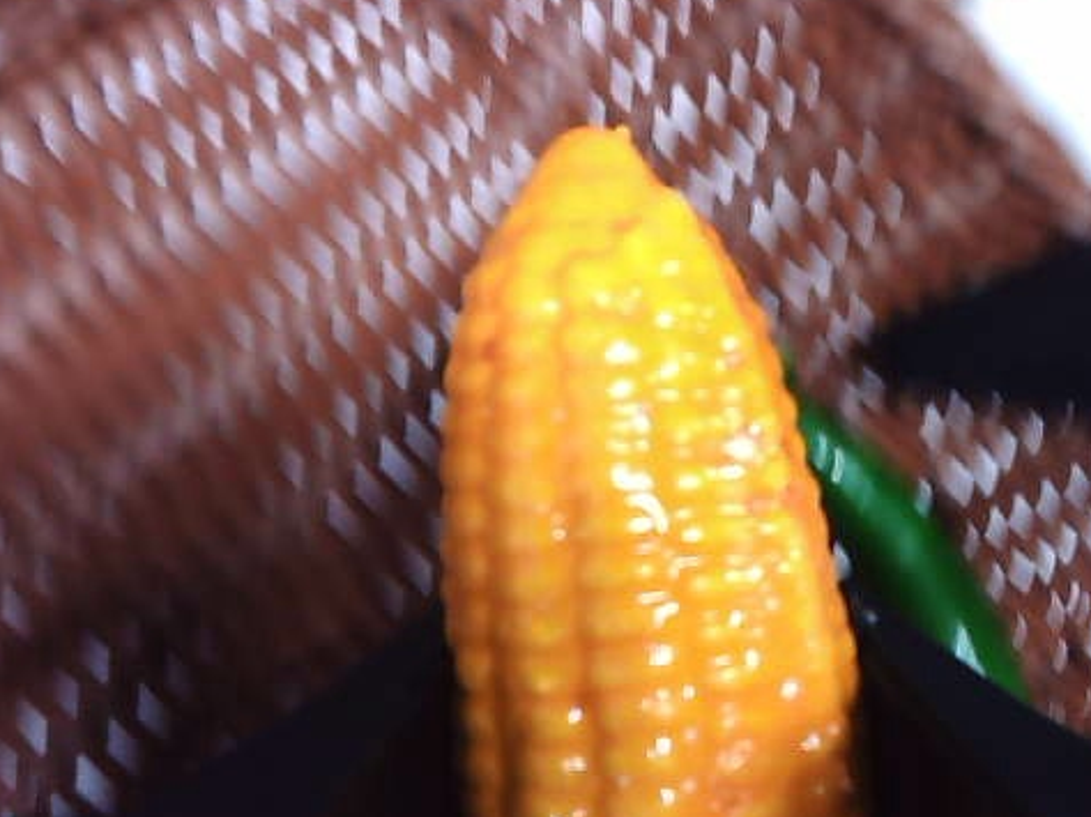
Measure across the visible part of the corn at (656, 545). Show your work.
Physical size ≈ 4.0 cm
Endpoints: (443, 557), (827, 537)
Size in pixels = √((827 − 443)² + (557 − 537)²) = 385 px
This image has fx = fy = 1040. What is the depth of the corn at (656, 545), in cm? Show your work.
Distance from the camera = focal length × physical size / size in pixels = 1040 × 4.0 / 385 = 10.8 cm
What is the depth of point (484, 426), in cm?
10.5
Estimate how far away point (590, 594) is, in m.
0.099
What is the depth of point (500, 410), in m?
0.104
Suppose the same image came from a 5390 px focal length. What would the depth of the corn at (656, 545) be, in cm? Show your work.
Distance from the camera = focal length × physical size / size in pixels = 5390 × 4.0 / 385 = 56.0 cm
